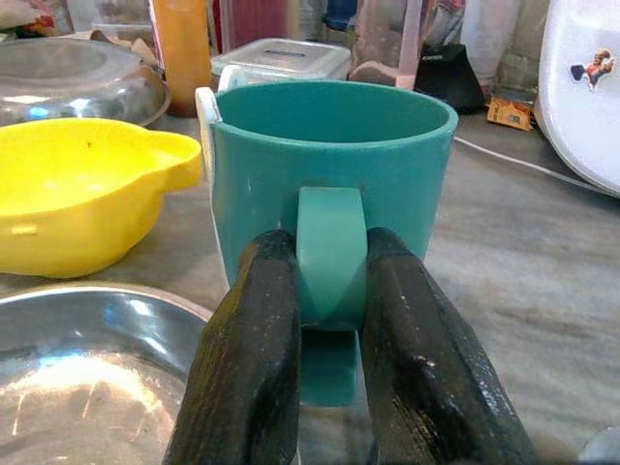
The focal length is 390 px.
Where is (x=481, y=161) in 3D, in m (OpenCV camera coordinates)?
(0.156, -0.059, 0.356)

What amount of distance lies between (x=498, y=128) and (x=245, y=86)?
1.188ft

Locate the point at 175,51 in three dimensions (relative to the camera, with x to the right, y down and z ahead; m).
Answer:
(-0.127, -0.166, 0.375)

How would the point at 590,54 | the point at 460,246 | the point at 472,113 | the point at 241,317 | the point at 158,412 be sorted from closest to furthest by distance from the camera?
1. the point at 241,317
2. the point at 158,412
3. the point at 460,246
4. the point at 590,54
5. the point at 472,113

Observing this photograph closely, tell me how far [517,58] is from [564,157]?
0.250 meters

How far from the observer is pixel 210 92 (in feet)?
0.388

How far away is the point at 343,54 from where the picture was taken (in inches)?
16.40

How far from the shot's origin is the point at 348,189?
0.315 ft

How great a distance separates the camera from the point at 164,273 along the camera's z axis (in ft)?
0.700

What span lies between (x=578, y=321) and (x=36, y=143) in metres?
0.319

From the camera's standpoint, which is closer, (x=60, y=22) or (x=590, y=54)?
(x=590, y=54)

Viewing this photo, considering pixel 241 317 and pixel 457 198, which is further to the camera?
pixel 457 198

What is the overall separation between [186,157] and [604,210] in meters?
0.303

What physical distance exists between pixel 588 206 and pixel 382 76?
0.244 meters

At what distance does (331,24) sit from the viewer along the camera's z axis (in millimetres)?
516

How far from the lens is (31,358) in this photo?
0.155 m

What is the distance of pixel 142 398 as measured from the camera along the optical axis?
14.4 cm

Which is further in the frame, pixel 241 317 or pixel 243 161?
pixel 243 161

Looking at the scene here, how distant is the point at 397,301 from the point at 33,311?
0.514 feet

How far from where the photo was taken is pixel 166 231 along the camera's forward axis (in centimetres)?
24.4

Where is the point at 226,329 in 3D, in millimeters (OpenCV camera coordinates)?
(-13, 17, 63)

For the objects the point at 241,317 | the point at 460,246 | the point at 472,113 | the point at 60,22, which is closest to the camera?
the point at 241,317

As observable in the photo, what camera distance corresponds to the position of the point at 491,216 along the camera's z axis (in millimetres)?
281
